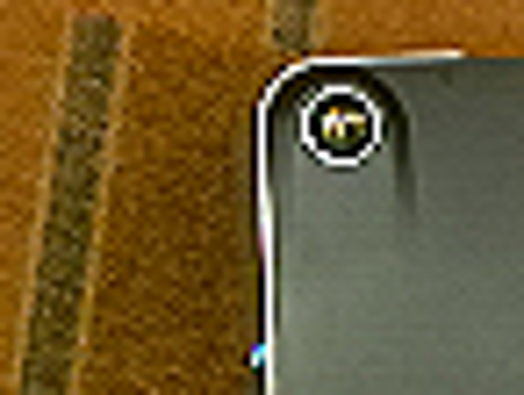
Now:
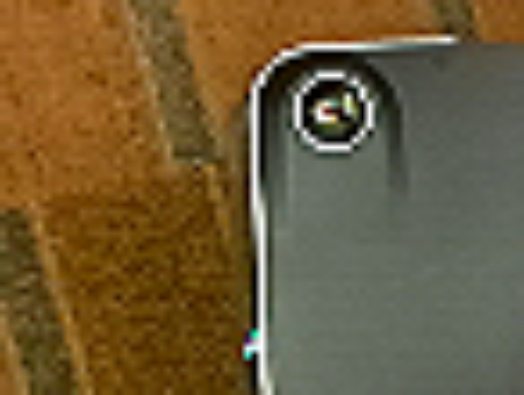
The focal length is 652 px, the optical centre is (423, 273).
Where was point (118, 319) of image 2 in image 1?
[157, 154]
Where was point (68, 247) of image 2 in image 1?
[141, 72]
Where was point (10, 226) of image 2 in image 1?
[100, 31]
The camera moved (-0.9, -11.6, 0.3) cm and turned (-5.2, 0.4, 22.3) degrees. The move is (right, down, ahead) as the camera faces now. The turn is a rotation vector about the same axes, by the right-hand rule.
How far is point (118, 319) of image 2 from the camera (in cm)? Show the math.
Match in image 1: (157, 154)
Lens distortion: small
Without the rotation = (157, 154) rotated by (5.2, -0.4, -22.3) degrees = (111, 206)
Shift in y = 206 - 319 = -113 px
Pixels from centre = 206 - 273 = -67 px
Depth = (focal length × move down - pixels from centre × move ahead) / shift = (652 × (-11.6) - (-67) × 0.3) / (-113) = (-7563.2 - (-20.1)) / (-113) = -7543.1 / (-113) = 66.8 cm
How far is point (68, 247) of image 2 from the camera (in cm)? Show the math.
Match in image 1: (141, 72)
Lens distortion: small
Without the rotation = (141, 72) rotated by (5.2, -0.4, -22.3) degrees = (60, 134)
Shift in y = 134 - 247 = -113 px
Pixels from centre = 134 - 273 = -139 px
Depth = (focal length × move down - pixels from centre × move ahead) / shift = (652 × (-11.6) - (-139) × 0.3) / (-113) = (-7563.2 - (-41.7)) / (-113) = -7521.5 / (-113) = 66.6 cm
